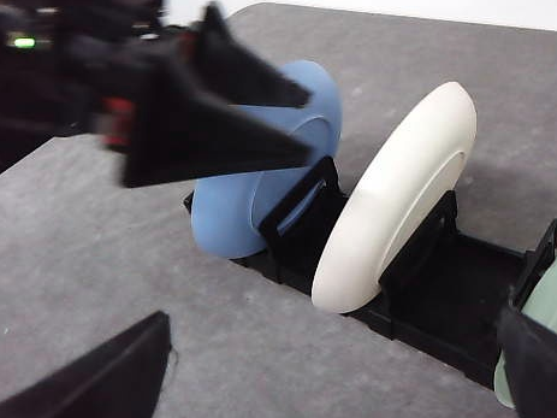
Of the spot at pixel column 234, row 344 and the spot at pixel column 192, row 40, the spot at pixel column 192, row 40 is higher.
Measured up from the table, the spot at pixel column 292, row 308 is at 0mm.
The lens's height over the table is 391mm.
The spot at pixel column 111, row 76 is 286mm above the table.
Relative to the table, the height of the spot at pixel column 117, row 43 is 292mm.
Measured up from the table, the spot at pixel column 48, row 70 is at 294mm.
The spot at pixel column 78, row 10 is 312mm above the table.
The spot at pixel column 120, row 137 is 262mm above the table.
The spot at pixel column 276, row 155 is 223mm above the table.
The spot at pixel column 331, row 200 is 20mm above the table.
